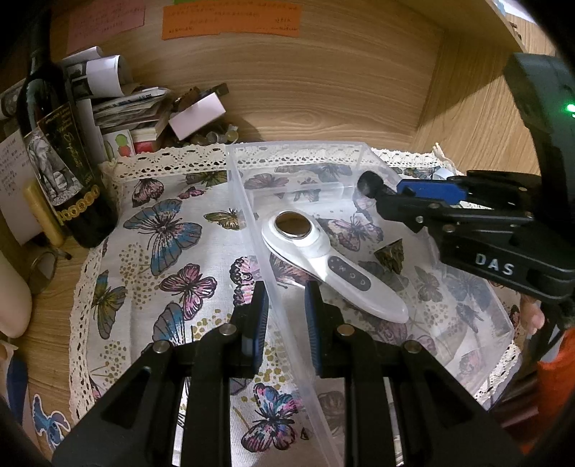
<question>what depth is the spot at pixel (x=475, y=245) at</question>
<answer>Roughly 68 mm</answer>
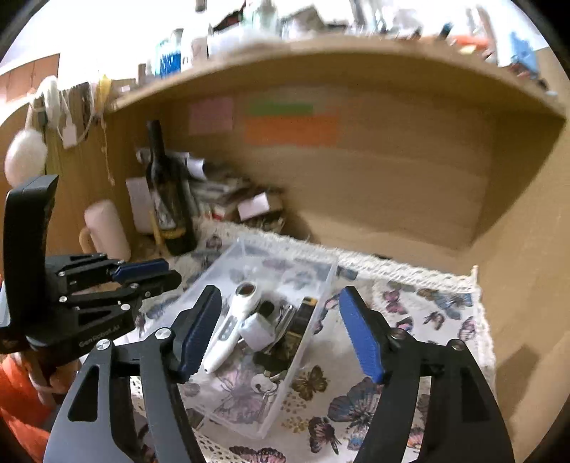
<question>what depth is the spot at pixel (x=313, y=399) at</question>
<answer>Roughly 195 mm</answer>
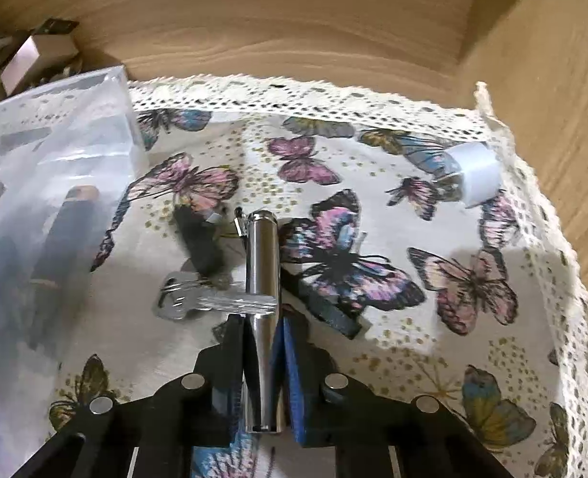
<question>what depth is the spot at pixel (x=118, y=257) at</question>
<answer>Roughly 139 mm</answer>
